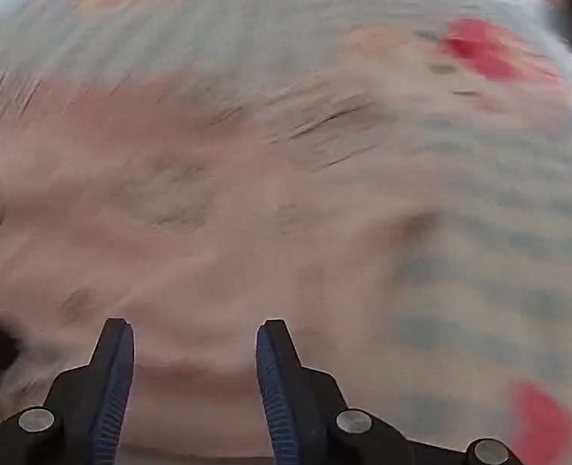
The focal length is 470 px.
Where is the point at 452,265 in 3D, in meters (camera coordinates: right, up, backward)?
(0.061, -0.012, -0.162)

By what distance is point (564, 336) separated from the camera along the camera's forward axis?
0.146 metres

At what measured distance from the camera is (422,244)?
0.167 meters

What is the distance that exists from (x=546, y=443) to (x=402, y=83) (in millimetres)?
197

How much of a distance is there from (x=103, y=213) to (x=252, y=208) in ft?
0.186

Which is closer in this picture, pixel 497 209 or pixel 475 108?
pixel 497 209

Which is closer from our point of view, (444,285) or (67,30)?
(444,285)

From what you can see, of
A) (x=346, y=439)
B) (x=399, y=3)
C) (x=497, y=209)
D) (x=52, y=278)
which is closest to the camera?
(x=346, y=439)

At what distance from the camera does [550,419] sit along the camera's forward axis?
0.420 ft

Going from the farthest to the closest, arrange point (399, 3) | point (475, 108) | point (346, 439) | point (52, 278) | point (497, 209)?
point (399, 3) > point (475, 108) > point (497, 209) > point (52, 278) > point (346, 439)

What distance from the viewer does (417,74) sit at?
26.4 cm

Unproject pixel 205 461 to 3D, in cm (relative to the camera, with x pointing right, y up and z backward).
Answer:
(-2.0, -6.3, -11.6)

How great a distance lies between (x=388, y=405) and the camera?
0.423ft

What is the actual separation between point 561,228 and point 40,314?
0.204m

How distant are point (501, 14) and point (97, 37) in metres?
0.350

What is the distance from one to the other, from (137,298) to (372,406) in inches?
3.19

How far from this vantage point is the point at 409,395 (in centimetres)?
13.1

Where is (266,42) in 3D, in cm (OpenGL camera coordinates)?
(-0.9, 11.7, -27.4)

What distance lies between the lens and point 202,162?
0.626 ft

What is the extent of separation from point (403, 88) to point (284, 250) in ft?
0.448

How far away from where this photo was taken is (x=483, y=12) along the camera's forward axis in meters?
0.362

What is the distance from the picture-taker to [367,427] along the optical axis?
0.081 m

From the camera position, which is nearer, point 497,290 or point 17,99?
point 497,290
